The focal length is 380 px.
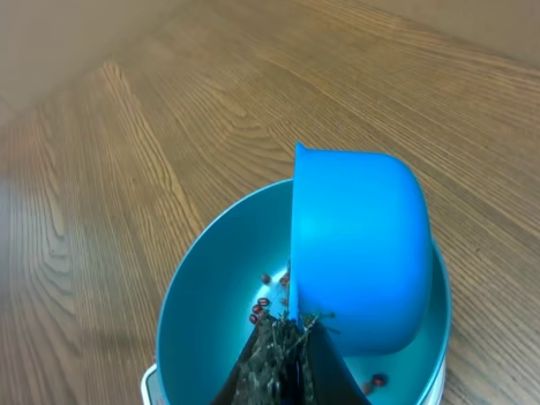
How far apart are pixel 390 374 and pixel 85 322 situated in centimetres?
31.3

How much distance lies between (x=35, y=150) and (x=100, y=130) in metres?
0.150

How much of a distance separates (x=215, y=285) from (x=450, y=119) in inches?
10.96

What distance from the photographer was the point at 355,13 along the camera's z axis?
0.551 m

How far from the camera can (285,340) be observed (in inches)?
3.06

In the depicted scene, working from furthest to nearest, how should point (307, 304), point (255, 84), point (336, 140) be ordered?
point (255, 84) > point (336, 140) > point (307, 304)

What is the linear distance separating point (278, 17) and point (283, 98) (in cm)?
23.5

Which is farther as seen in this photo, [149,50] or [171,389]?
[149,50]

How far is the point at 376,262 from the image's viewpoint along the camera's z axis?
103mm

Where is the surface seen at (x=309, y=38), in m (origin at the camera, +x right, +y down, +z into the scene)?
(0.061, -0.247, 0.558)

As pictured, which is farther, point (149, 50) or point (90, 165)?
point (149, 50)

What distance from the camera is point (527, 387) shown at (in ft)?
0.707

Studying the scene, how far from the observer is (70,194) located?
0.556m

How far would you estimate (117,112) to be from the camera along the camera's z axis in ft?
2.156

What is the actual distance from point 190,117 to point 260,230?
13.04 inches

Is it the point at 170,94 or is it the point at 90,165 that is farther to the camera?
the point at 170,94

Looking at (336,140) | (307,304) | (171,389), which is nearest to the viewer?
(307,304)

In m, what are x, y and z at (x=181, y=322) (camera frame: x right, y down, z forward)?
(-0.054, 0.075, 0.238)

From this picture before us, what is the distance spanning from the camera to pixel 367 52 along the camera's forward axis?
48.2 centimetres

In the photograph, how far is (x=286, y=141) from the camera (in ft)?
1.438

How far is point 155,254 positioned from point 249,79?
292mm

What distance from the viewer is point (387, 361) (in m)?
0.222

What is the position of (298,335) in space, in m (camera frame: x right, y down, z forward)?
(0.006, 0.029, 0.080)
